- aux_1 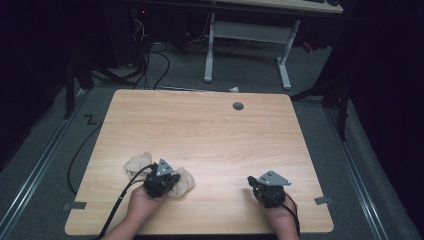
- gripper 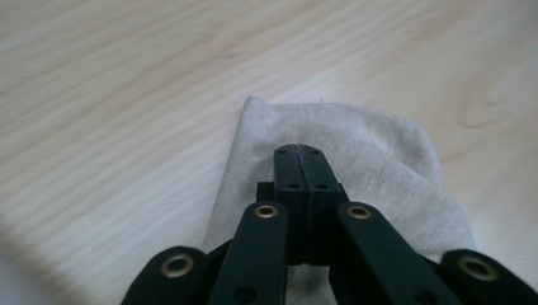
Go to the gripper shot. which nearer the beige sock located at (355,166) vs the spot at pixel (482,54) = The beige sock located at (355,166).
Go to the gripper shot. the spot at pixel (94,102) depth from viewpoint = 13.4 cm.
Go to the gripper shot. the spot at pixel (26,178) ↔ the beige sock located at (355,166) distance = 13.7 cm.
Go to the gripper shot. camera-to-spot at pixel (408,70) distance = 15.2 cm.
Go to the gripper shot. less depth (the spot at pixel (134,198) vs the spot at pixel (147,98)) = The spot at pixel (134,198).
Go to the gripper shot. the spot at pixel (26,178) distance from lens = 11.5 cm.
